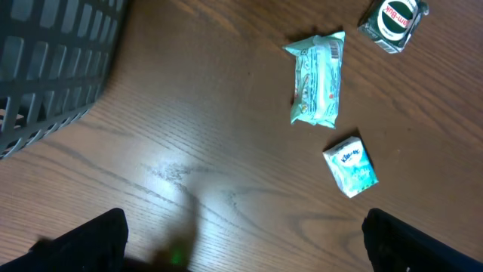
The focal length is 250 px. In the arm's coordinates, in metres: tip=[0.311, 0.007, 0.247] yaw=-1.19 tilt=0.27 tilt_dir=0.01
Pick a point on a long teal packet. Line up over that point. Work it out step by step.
Long teal packet: at (317, 78)
Going straight down, the gripper lands at: (224, 123)
Gap right in the image ≈ 0.116 m
Gap up in the image ≈ 0.063 m
Image right, in the arm's axes = (cos(yaw), sin(yaw)) = (cos(-1.19), sin(-1.19)) = (0.372, -0.928)
Image up, in the arm's axes = (-sin(yaw), cos(yaw)) = (0.928, 0.372)
Move = gap right · image right + gap up · image up = 0.116 · (0.372, -0.928) + 0.063 · (0.928, 0.372) = (0.102, -0.084) m
Target = tip + move = (0.311, 0.007) + (0.102, -0.084) = (0.413, -0.077) m
Length of the move = √(0.102² + (-0.084)²) = 0.132 m
Already lined up (within 0.02 m)? 0.132 ≥ 0.02, so no
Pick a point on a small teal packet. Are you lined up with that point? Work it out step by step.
Small teal packet: at (351, 166)
Going straight down, the gripper lands at: (224, 123)
Gap right in the image ≈ 0.175 m
Gap up in the image ≈ -0.056 m
Image right, in the arm's axes = (cos(yaw), sin(yaw)) = (cos(-1.19), sin(-1.19)) = (0.372, -0.928)
Image up, in the arm's axes = (-sin(yaw), cos(yaw)) = (0.928, 0.372)
Move = gap right · image right + gap up · image up = 0.175 · (0.372, -0.928) + (-0.056) · (0.928, 0.372) = (0.013, -0.183) m
Target = tip + move = (0.311, 0.007) + (0.013, -0.183) = (0.324, -0.176) m
Length of the move = √(0.013² + (-0.183)²) = 0.183 m
Lined up (within 0.02 m)? 0.183 ≥ 0.02, so no
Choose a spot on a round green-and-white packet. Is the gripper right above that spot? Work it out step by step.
Round green-and-white packet: at (392, 22)
Going straight down, the gripper lands at: (224, 123)
Gap right in the image ≈ 0.213 m
Gap up in the image ≈ 0.133 m
Image right, in the arm's axes = (cos(yaw), sin(yaw)) = (cos(-1.19), sin(-1.19)) = (0.372, -0.928)
Image up, in the arm's axes = (-sin(yaw), cos(yaw)) = (0.928, 0.372)
Move = gap right · image right + gap up · image up = 0.213 · (0.372, -0.928) + 0.133 · (0.928, 0.372) = (0.203, -0.148) m
Target = tip + move = (0.311, 0.007) + (0.203, -0.148) = (0.514, -0.141) m
Length of the move = √(0.203² + (-0.148)²) = 0.251 m
Lined up (within 0.02 m)? 0.251 ≥ 0.02, so no
